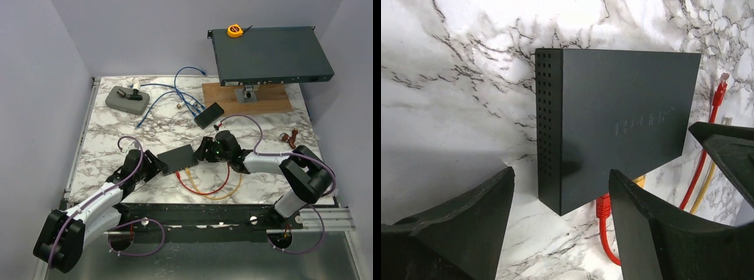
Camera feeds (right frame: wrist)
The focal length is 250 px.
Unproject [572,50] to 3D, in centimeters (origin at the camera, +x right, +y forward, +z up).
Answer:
(0.2, 12.7, 4.5)

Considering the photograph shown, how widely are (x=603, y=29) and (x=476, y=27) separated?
0.088 metres

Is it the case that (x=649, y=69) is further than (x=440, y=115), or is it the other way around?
(x=649, y=69)

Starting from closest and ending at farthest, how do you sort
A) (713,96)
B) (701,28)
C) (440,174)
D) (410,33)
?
(410,33) < (440,174) < (701,28) < (713,96)

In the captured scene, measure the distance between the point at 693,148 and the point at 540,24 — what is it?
27.8 cm

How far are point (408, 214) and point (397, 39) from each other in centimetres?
8.0

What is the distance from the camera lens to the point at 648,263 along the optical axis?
0.245ft

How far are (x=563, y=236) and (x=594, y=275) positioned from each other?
85 mm

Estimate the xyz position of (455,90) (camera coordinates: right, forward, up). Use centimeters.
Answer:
(-5.3, 12.0, 2.3)

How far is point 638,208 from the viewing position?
3.38 inches

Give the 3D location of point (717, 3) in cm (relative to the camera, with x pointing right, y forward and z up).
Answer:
(16.1, 26.6, 14.6)

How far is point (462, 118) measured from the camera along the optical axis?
12.6cm

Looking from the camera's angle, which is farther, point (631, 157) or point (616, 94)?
point (631, 157)

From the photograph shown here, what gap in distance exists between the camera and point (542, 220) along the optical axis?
18.3 centimetres

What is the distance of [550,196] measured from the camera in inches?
6.24

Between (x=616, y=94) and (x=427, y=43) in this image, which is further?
(x=616, y=94)

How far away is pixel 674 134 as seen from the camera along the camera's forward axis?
229 millimetres

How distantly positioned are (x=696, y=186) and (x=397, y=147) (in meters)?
0.399

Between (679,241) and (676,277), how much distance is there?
15 millimetres

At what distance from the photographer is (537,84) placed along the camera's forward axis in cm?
14.5

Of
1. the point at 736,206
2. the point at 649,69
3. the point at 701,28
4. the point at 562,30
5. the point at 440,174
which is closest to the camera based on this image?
the point at 440,174

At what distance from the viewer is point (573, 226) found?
0.209m

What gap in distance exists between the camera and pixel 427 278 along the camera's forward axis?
0.065 metres
